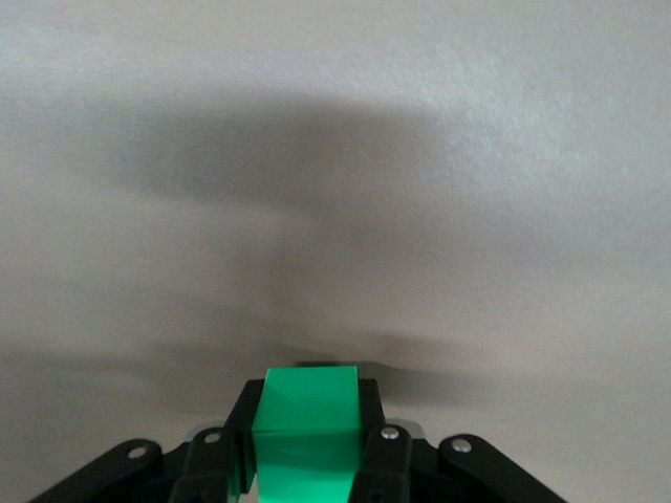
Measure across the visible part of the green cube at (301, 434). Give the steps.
Physical size ≈ 3.3 cm
Endpoints: (252, 434), (361, 434)
Size in pixels = 361 - 252 = 109 px
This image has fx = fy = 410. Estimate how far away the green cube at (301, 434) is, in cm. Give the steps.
Distance from the camera = focal length * physical size / size in pixels = 410 * 3.3 / 109 = 12.4 cm
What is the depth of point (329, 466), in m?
0.124
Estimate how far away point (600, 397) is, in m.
0.161
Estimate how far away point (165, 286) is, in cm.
16.5
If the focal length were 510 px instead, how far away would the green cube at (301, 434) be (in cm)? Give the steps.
Distance from the camera = focal length * physical size / size in pixels = 510 * 3.3 / 109 = 15.4 cm
